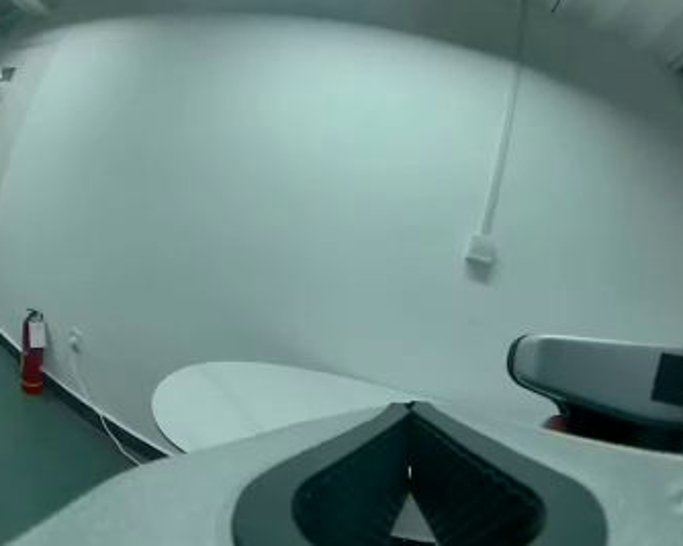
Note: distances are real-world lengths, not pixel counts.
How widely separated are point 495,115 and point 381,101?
490 millimetres

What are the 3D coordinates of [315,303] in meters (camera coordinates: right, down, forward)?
(-0.100, 0.118, 1.213)

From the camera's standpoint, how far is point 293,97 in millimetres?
1248

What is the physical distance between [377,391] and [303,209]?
0.747m

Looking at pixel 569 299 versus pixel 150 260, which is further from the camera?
pixel 150 260

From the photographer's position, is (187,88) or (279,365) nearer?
(279,365)

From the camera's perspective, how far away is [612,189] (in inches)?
38.42

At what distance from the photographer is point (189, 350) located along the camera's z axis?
1.325 meters

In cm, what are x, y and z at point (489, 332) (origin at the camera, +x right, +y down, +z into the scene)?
(56.2, 23.9, 108.6)

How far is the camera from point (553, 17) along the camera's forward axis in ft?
3.322

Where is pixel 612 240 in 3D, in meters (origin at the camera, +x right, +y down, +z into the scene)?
(1.133, -0.130, 0.979)

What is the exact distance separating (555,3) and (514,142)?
86.3cm

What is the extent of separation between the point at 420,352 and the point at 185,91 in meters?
1.620

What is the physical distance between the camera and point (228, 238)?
128.9cm

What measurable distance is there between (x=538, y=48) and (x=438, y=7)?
525 millimetres

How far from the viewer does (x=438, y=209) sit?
1.125 meters

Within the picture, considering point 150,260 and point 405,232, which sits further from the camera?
point 150,260

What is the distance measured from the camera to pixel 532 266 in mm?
1053

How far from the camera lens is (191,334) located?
1323 mm

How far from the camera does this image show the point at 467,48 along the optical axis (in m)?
1.102

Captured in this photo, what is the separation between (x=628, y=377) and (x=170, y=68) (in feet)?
6.494
